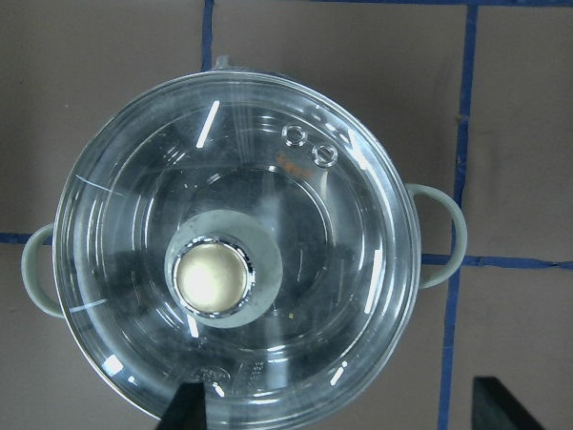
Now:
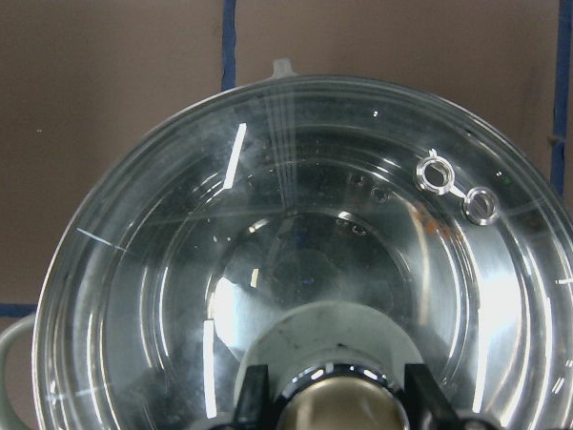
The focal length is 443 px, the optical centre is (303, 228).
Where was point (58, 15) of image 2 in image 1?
[80, 19]
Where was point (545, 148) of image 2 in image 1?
[452, 125]
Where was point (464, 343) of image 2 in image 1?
[368, 268]
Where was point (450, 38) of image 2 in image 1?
[377, 37]
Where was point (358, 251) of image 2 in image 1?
[296, 200]
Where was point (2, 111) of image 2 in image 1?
[39, 91]
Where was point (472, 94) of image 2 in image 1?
[394, 82]
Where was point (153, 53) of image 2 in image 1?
[149, 49]
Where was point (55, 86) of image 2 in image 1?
[78, 73]
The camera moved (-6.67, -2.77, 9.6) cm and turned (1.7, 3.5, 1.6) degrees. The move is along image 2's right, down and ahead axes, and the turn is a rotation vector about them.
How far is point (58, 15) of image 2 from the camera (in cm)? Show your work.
Match in image 1: (80, 19)
Lens distortion: small
Corrected for the turn = (80, 19) rotated by (-1.7, -3.5, -1.6) degrees = (43, 35)
Disparity in y = 35 - 15 = 20 px
Pixels from centre = 35 - 228 = -193 px
Depth = (focal length * move down - pixels from centre * move ahead) / disparity = (443 * (-2.77) - (-193) * 9.6) / 20 = (-1227.11 - (-1852.8)) / 20 = 625.69 / 20 = 31.3 cm
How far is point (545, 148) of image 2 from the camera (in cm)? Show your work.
Match in image 1: (452, 125)
Lens distortion: small
Corrected for the turn = (452, 125) rotated by (-1.7, -3.5, -1.6) degrees = (419, 137)
Disparity in x = 419 - 545 = -126 px
Pixels from centre = 419 - 303 = 116 px
Depth = (focal length * move right - pixels from centre * move ahead) / disparity = (443 * (-6.67) - 116 * 9.6) / (-126) = (-2954.81 - 1113.6) / (-126) = -4068.41 / (-126) = 32.3 cm
